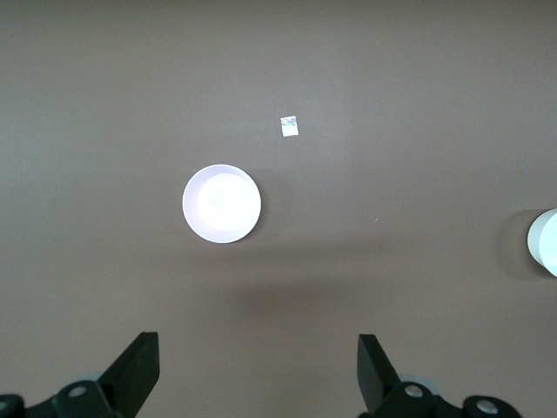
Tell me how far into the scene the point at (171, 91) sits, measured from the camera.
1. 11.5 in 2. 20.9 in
2.
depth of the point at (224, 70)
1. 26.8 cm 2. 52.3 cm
2.
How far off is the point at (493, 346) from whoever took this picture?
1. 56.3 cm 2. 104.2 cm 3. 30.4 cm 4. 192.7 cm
1.
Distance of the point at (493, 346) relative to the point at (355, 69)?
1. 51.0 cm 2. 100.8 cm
1.
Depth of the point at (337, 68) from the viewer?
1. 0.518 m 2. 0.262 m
1.
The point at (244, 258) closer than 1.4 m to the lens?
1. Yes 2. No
1.
